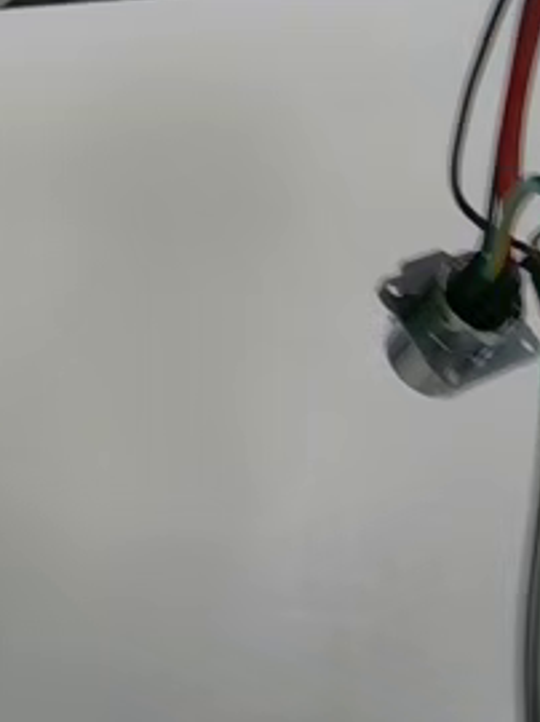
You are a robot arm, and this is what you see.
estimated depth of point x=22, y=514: 21 inches
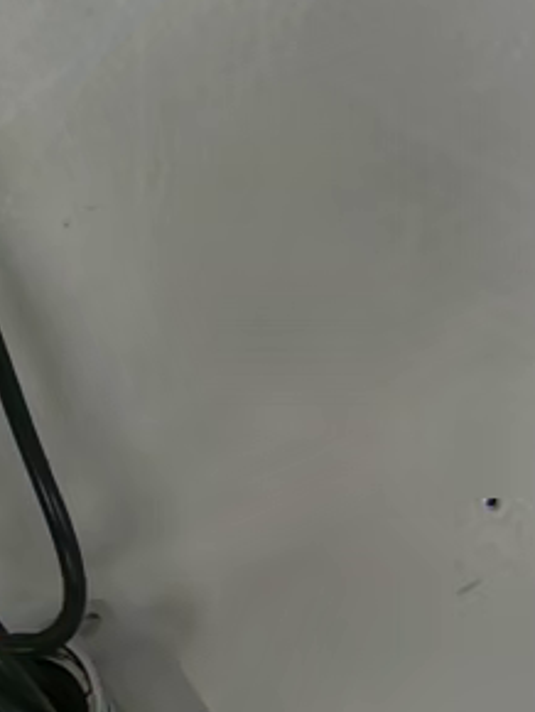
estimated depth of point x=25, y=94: 4 inches
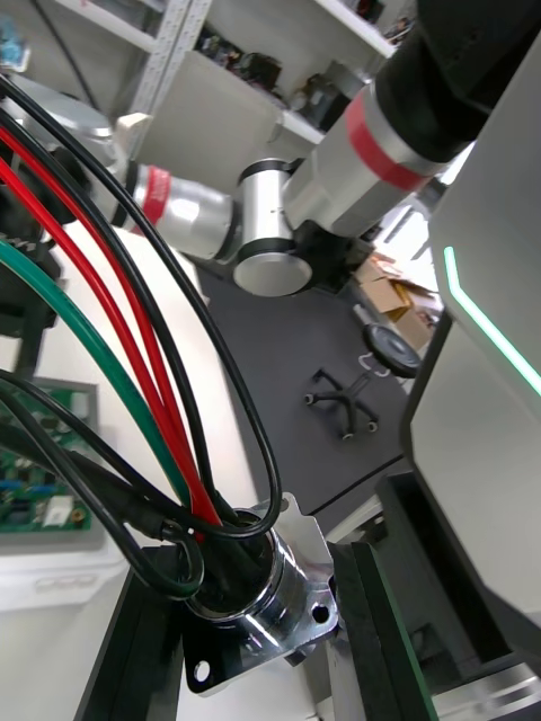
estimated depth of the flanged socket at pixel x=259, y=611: 4 inches
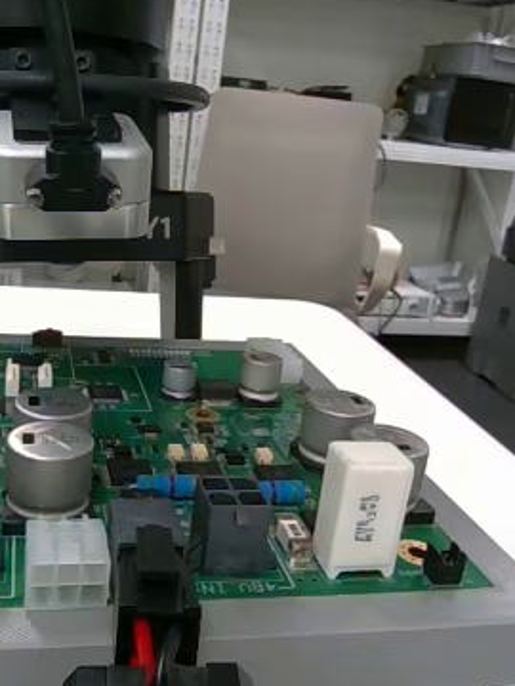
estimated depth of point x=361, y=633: 5 inches
